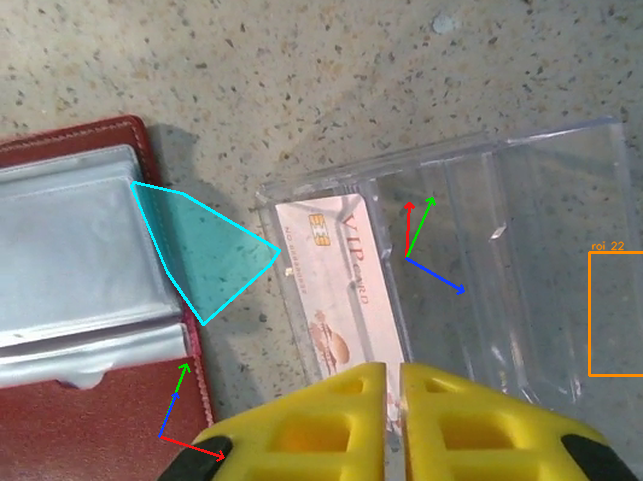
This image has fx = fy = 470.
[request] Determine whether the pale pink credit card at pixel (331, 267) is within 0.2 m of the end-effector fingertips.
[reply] Yes.
